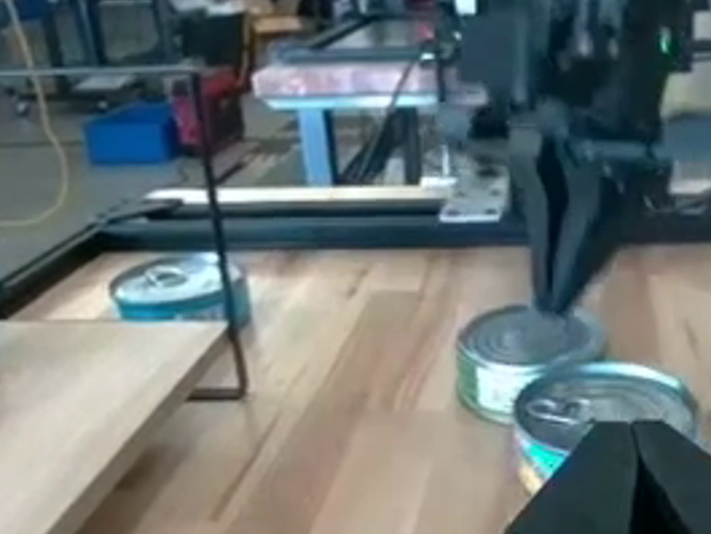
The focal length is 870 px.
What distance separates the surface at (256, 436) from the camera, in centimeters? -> 46.8 centimeters
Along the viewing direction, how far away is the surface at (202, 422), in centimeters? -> 49.1 centimeters
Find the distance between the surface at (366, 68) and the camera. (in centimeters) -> 175.0 centimeters
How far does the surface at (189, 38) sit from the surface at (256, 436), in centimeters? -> 434.7 centimeters
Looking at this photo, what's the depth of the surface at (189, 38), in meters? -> 4.585 meters
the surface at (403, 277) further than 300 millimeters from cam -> yes
